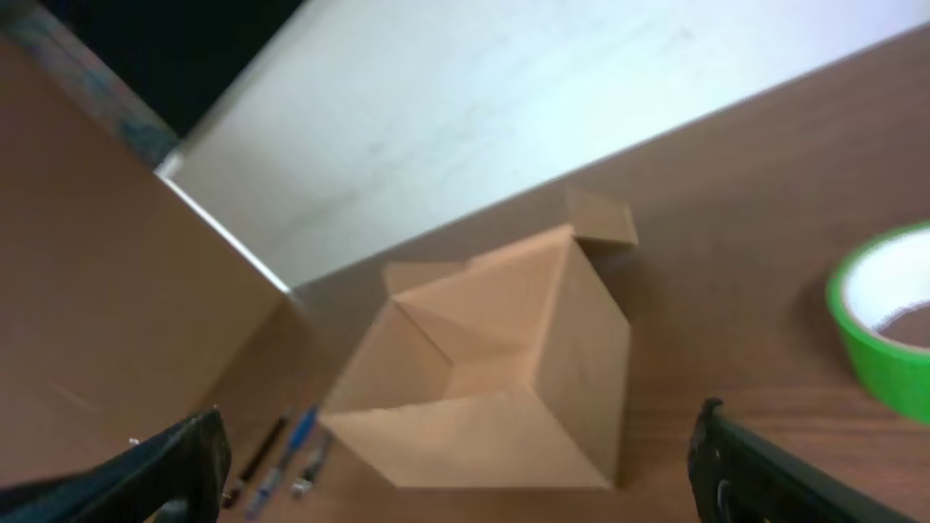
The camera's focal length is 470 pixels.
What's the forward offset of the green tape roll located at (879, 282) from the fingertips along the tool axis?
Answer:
15.1 cm.
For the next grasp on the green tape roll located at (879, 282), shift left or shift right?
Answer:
Right.
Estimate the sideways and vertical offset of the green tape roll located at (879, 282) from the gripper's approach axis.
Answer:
22.2 cm right / 4.3 cm down.
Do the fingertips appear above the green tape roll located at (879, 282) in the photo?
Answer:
No.
